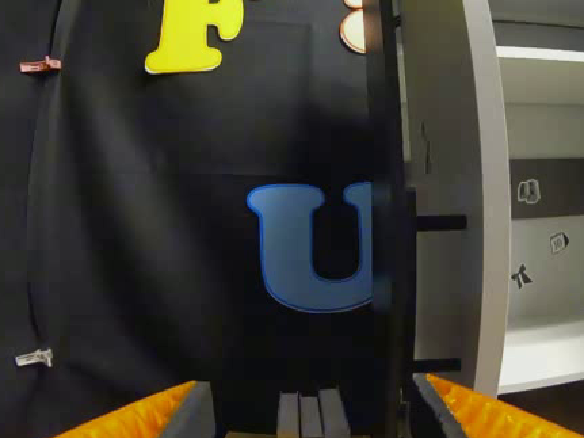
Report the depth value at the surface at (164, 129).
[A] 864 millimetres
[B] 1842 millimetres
[A] 864 millimetres
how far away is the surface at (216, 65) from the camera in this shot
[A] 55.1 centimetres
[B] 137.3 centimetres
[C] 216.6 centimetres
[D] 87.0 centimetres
[D] 87.0 centimetres
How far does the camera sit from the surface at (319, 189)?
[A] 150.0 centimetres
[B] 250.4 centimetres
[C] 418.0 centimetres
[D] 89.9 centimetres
[D] 89.9 centimetres
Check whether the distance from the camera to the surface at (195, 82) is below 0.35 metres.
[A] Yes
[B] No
[B] No
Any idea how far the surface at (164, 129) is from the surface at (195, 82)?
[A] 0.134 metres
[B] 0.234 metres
[A] 0.134 metres
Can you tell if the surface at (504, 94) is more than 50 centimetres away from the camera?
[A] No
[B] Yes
[B] Yes
